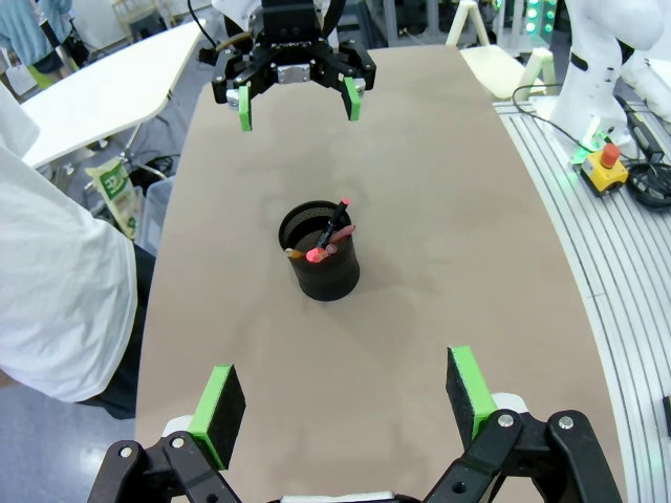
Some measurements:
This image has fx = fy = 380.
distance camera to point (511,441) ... 8.4cm.
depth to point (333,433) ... 39.6cm.
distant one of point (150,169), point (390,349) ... Point (150,169).
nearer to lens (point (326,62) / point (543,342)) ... Point (326,62).
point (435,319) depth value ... 45.0cm.
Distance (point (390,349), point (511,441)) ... 36.0cm.
